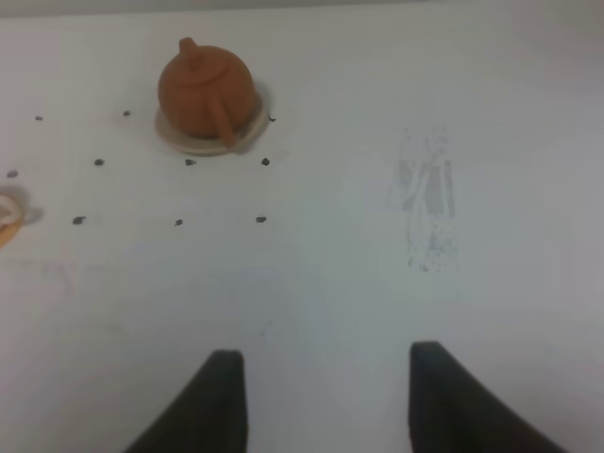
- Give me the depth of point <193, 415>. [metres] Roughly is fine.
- About 0.09 m.
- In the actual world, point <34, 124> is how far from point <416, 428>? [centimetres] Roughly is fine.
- About 58 cm.
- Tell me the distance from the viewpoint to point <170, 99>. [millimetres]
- About 509 mm.
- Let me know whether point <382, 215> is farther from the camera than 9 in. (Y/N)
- Y.
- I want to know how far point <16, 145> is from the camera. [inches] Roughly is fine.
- About 22 in.
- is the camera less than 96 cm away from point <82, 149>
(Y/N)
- Y.
